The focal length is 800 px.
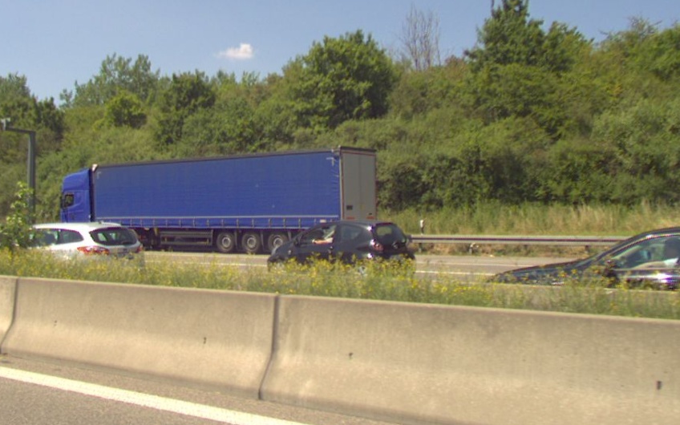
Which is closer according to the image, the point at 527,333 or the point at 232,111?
the point at 527,333

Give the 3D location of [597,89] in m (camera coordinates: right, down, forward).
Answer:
(12.17, -5.81, 41.89)

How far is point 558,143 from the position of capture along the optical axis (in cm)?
3767

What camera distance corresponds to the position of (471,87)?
145 ft

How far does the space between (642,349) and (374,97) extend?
44357mm

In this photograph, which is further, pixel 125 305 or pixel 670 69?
pixel 670 69

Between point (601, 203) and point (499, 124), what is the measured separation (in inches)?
259

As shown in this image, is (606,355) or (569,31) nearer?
(606,355)

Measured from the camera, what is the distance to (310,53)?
49469 mm

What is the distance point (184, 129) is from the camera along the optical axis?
50.8m

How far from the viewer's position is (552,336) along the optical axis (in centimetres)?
549

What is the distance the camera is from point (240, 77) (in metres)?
66.3

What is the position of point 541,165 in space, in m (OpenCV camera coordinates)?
(8.78, -2.04, 38.24)

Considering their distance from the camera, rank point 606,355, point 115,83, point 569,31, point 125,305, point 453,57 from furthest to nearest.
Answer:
point 115,83
point 453,57
point 569,31
point 125,305
point 606,355

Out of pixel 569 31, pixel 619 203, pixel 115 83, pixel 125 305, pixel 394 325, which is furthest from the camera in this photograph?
pixel 115 83

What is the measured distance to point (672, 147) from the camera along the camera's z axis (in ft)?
119

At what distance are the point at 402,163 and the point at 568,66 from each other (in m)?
9.74

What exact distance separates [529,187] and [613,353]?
110 feet

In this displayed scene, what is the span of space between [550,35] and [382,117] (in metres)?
9.34

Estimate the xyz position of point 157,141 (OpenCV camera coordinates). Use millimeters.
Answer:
(-12866, -4877, 55348)

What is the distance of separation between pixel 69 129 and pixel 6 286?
59.9m

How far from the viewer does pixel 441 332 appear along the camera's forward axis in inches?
230

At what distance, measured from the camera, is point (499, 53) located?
44674 mm
